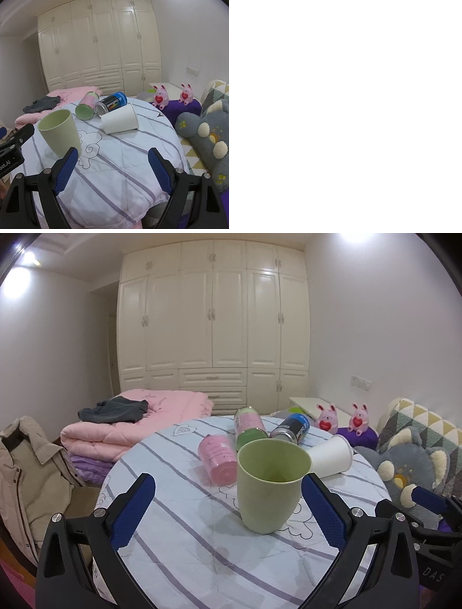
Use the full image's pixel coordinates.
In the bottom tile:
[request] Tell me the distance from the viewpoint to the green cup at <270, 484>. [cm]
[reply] about 14.1 cm
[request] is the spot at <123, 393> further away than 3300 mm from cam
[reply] no
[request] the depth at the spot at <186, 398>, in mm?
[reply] about 1402 mm
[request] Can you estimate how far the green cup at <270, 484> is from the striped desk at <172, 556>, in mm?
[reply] about 137 mm
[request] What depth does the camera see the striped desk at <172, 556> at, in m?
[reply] about 0.151 m
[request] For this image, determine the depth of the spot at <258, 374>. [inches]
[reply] about 79.0 in
